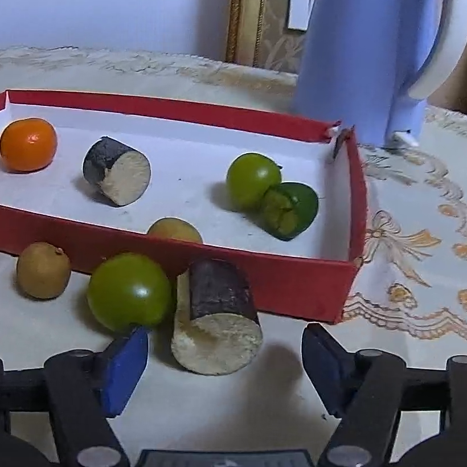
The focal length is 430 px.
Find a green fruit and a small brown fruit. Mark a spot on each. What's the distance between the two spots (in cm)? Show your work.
Green fruit: at (130, 291), depth ~ 16.5 cm
Small brown fruit: at (44, 268), depth ~ 17.9 cm
Offset in the image plane ~ 4.4 cm
Depth offset = 17.9 - 16.5 = 1.4 cm
Total distance = sqrt(offset in the image plane**2 + depth offset**2) = sqrt(4.4**2 + 1.4**2) = 4.6 cm
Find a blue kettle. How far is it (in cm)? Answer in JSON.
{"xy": [379, 47], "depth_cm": 36.1}
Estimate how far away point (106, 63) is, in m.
0.618
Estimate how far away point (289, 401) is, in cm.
15.5
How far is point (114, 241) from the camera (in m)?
0.184
